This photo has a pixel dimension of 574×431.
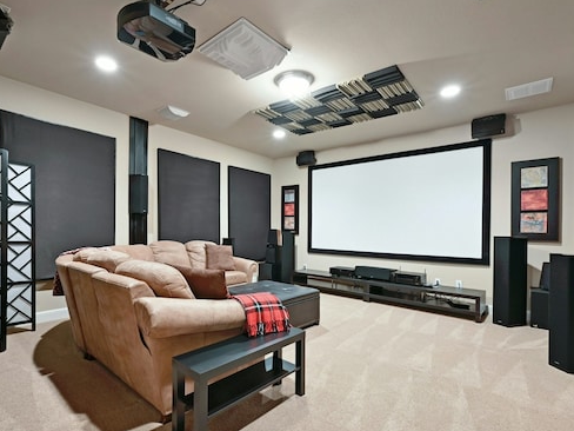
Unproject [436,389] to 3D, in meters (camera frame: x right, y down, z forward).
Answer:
(1.04, 1.22, 2.27)

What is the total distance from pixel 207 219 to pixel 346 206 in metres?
2.46

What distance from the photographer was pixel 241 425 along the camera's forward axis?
5.62ft

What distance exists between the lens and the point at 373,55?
9.31ft

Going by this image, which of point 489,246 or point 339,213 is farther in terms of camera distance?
point 339,213

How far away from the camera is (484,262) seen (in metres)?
4.52

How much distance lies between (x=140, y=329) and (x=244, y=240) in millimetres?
4345

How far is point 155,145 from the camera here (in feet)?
14.9

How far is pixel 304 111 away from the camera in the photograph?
4.09m

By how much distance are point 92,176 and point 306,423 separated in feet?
12.0

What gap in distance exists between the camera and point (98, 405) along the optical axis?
181 centimetres

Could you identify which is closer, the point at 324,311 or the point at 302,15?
the point at 302,15

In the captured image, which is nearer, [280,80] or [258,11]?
[258,11]

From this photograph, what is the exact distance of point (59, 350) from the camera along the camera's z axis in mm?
2583

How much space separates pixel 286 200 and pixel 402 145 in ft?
7.91

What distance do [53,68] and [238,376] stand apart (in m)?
3.23

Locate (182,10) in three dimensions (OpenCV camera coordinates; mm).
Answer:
(-721, -1401, 2154)

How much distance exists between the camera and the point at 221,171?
5.62 metres

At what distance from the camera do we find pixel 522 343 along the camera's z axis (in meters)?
3.31

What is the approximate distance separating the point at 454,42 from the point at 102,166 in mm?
3929

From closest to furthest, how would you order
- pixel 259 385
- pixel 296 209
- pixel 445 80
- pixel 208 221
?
pixel 259 385, pixel 445 80, pixel 208 221, pixel 296 209

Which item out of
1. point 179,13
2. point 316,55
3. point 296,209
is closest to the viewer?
point 179,13

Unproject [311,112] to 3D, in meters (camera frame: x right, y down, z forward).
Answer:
(0.28, -1.30, 4.12)
